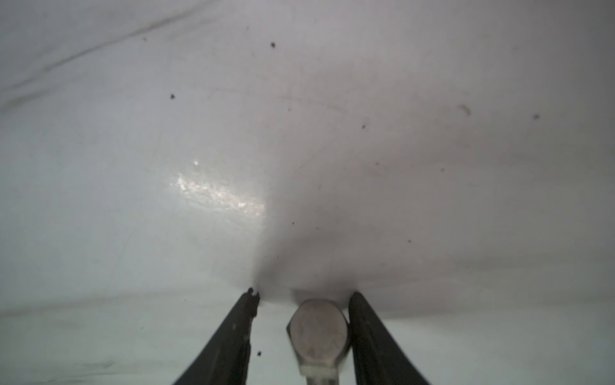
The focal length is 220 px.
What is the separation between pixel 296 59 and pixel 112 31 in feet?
0.194

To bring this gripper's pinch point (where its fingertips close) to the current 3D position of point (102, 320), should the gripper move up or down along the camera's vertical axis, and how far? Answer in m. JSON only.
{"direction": "down", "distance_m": 0.021}

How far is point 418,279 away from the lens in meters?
0.088

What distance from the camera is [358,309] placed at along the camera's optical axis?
0.268ft

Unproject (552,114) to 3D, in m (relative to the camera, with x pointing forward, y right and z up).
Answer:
(0.063, 0.074, 0.018)

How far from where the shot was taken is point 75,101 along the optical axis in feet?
0.253

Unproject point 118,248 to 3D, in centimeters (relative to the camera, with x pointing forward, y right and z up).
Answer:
(9.9, -8.4, -2.8)

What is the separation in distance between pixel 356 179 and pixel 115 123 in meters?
0.089

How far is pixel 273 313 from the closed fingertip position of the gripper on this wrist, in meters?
0.017

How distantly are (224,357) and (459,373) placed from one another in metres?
0.113

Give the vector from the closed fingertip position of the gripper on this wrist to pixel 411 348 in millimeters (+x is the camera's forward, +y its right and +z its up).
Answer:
(7, 54, -23)

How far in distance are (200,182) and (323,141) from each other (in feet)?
0.162

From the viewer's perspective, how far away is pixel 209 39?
6.6cm

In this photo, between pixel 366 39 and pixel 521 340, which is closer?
pixel 366 39

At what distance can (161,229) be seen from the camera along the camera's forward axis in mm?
93

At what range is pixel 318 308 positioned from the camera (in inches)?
3.53

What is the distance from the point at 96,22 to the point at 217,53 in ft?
0.131

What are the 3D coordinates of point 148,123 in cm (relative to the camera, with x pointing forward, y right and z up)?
(7.7, -5.4, 2.0)

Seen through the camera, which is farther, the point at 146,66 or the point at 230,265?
the point at 230,265

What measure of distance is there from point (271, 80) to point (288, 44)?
0.011m

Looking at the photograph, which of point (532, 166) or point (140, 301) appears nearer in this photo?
point (532, 166)

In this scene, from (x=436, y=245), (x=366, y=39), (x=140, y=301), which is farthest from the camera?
(x=140, y=301)

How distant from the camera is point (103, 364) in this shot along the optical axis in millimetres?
135

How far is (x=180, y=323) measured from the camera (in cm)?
11.3

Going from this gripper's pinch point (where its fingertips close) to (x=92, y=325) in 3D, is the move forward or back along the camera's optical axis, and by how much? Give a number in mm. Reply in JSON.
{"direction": "forward", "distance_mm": 27}

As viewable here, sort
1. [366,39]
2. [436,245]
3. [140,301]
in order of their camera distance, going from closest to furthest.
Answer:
1. [366,39]
2. [436,245]
3. [140,301]

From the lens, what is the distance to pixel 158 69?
70 millimetres
